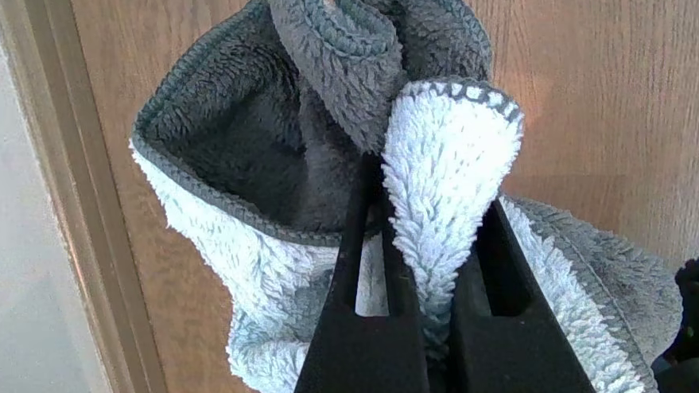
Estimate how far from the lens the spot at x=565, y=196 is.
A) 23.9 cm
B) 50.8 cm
B

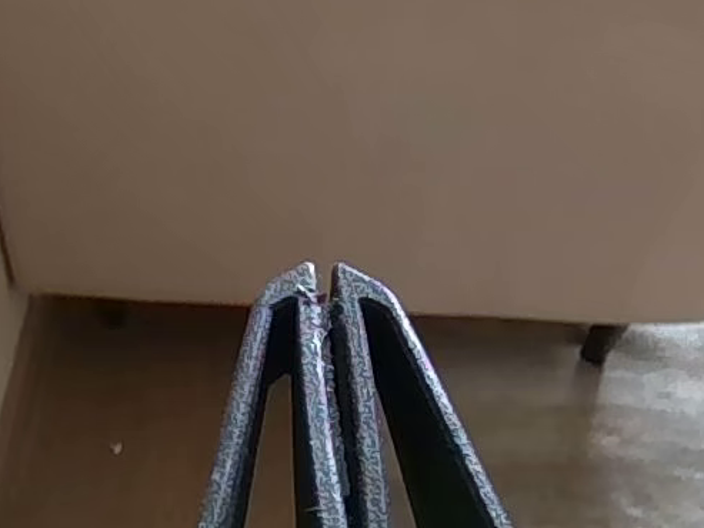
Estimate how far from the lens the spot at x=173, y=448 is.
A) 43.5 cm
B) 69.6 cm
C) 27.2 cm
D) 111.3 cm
D

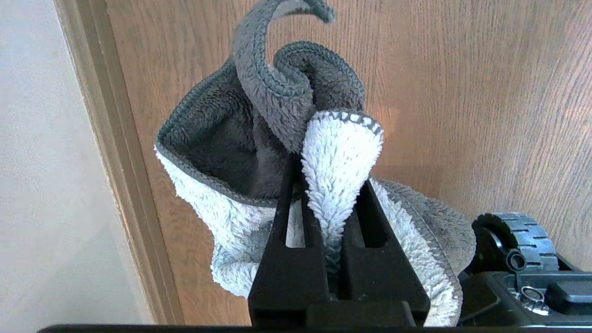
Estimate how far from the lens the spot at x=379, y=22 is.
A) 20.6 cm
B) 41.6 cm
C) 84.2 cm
B

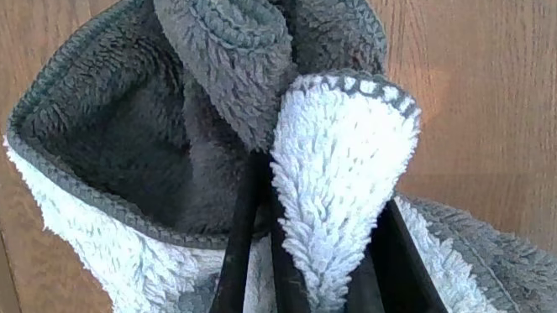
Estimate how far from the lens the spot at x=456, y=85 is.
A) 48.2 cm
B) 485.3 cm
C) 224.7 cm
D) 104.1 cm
A

